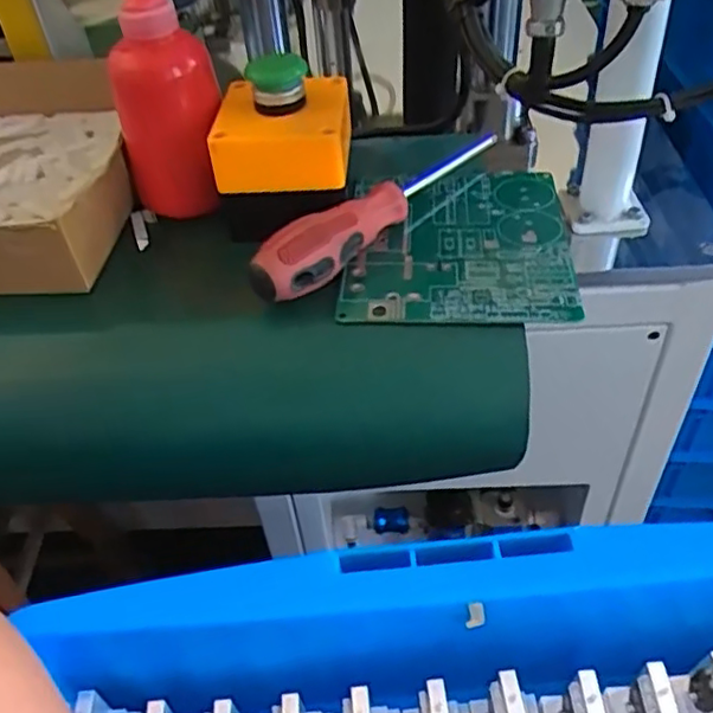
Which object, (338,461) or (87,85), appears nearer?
(338,461)

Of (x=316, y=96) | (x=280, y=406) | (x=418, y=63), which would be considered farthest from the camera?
(x=418, y=63)

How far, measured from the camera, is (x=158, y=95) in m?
0.38

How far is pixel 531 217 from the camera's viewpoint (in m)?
0.41

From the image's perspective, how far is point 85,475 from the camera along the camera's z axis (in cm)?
39.0

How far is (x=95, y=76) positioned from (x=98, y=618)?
40.3 centimetres

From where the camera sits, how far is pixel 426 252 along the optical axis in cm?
39.3

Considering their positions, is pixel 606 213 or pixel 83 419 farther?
pixel 606 213

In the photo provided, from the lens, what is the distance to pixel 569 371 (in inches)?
24.09

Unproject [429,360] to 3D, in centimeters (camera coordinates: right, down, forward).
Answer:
(3.6, 0.2, 34.9)

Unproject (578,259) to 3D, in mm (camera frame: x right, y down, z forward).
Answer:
(189, -82, 598)

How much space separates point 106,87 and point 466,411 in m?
0.37

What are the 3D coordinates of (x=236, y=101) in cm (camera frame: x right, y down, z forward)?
(-7.1, -15.1, 41.7)

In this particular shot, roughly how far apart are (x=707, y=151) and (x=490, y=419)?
2.047 feet

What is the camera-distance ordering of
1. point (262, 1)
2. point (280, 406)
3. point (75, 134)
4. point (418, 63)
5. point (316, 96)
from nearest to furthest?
point (280, 406) < point (316, 96) < point (75, 134) < point (418, 63) < point (262, 1)

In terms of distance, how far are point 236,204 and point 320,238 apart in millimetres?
77

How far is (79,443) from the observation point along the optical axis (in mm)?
380

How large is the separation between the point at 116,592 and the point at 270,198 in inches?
8.64

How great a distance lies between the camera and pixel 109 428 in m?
0.38

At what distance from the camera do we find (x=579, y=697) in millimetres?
312

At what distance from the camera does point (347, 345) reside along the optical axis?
1.160 ft

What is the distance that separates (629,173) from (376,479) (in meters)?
0.35

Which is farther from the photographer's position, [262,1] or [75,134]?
[262,1]
